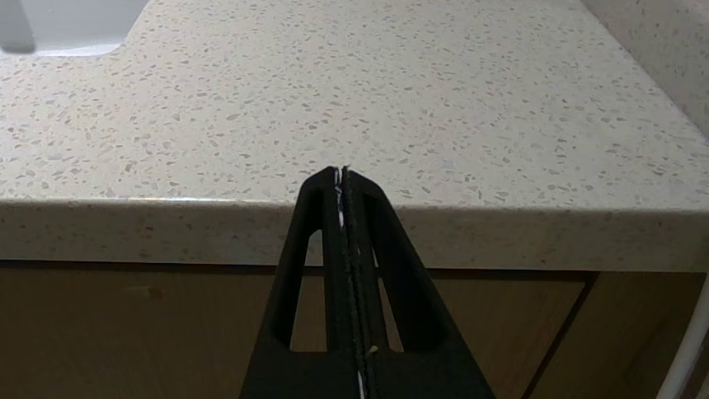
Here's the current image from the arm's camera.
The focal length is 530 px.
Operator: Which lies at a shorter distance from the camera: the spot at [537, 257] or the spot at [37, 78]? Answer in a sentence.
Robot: In this photo, of the spot at [537, 257] and the spot at [37, 78], the one closer to the camera is the spot at [537, 257].
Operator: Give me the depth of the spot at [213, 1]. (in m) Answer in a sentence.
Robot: Relative to the camera, the spot at [213, 1] sits at a depth of 0.343 m.
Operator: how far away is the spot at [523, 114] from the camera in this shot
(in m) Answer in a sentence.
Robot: Looking through the camera, the spot at [523, 114] is about 0.249 m away.
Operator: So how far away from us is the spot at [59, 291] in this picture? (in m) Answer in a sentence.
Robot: From where the picture was taken, the spot at [59, 291] is about 0.225 m away.
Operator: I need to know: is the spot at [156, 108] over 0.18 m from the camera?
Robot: Yes
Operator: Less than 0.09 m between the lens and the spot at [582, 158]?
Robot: No
